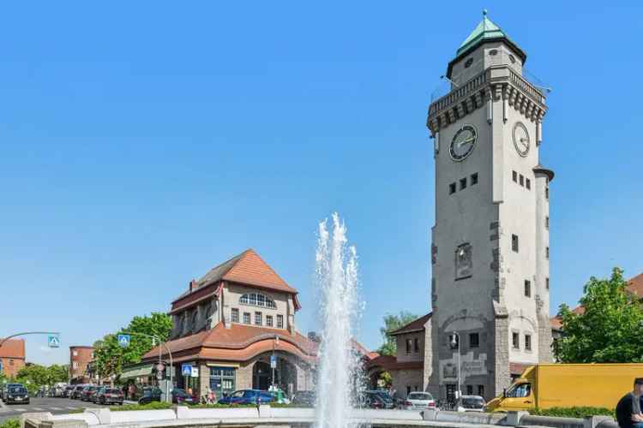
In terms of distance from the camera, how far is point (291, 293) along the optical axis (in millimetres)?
60031

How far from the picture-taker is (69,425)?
50.1 feet

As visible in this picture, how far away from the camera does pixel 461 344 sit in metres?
43.9

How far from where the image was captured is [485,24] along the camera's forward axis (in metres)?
48.4

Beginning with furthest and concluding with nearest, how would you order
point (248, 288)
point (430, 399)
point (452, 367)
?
point (248, 288) > point (452, 367) > point (430, 399)

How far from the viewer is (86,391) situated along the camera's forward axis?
5941cm

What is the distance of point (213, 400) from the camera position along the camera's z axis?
140ft

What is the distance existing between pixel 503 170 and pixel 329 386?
92.6 ft

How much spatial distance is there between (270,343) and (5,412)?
19.9 metres

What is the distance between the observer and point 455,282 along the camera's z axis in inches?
1800

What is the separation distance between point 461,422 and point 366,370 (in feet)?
118

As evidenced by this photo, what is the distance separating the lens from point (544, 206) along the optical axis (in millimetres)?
46844

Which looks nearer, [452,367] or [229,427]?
[229,427]

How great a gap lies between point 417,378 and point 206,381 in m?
17.2

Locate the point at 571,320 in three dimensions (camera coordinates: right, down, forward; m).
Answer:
(16.92, 7.23, 40.81)

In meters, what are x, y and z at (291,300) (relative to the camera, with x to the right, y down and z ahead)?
(-3.04, 8.70, 60.25)

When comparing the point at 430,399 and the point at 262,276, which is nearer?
the point at 430,399

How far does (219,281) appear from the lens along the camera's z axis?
2184 inches

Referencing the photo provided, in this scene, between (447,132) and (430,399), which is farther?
(447,132)

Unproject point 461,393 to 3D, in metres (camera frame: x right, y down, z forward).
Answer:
(9.95, 12.75, 42.78)

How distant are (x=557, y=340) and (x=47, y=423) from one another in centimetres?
3764

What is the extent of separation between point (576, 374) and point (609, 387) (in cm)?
149

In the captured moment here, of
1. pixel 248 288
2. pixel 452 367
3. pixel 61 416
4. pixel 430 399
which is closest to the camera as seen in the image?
pixel 61 416
